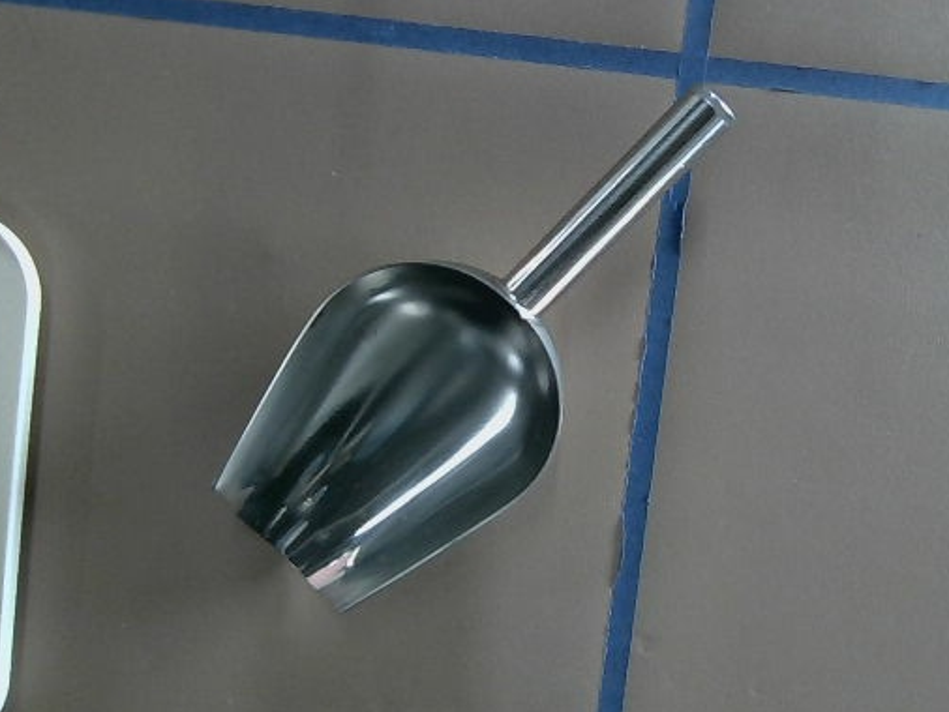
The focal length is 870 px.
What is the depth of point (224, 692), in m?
0.359
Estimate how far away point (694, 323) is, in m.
0.344
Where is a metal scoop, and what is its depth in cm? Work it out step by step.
Pixel: (407, 418)
Endpoints: (275, 544), (721, 99)
Size in pixels = √((721 − 275)² + (544 − 99)²) = 630 px
Physical size ≈ 23.5 cm
Depth = focal length × physical size ÷ size in pixels = 870 × 23.5 ÷ 630 = 32.5 cm
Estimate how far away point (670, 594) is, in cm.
35.3
